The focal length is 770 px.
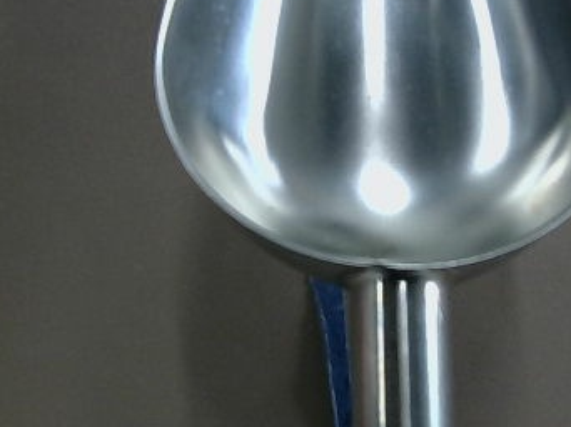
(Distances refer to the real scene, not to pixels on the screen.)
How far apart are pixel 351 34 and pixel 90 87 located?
0.397ft

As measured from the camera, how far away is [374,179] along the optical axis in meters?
0.14

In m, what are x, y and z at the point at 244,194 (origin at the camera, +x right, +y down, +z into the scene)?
(-0.007, -0.003, 0.137)

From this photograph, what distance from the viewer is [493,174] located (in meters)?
0.14

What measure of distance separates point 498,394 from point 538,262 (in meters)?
0.04

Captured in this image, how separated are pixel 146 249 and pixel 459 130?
126mm

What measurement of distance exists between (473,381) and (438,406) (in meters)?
0.12

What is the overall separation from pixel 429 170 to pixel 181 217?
11.7 cm

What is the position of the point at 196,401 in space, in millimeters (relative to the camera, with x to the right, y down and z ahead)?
(-26, 56, 234)

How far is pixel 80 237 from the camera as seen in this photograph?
0.24m

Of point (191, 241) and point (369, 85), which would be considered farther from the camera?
point (191, 241)

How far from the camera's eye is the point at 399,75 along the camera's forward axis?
0.473 feet

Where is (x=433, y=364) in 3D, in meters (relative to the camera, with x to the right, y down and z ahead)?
(0.021, 0.022, 0.112)

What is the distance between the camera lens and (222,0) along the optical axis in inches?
5.88

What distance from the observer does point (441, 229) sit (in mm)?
132

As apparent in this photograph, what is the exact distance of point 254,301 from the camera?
0.774 ft

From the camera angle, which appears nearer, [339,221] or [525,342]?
[339,221]

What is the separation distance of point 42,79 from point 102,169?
0.04m

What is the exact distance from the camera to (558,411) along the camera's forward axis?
0.23 meters

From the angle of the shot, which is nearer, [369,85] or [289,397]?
[369,85]

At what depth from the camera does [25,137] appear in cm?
24.4
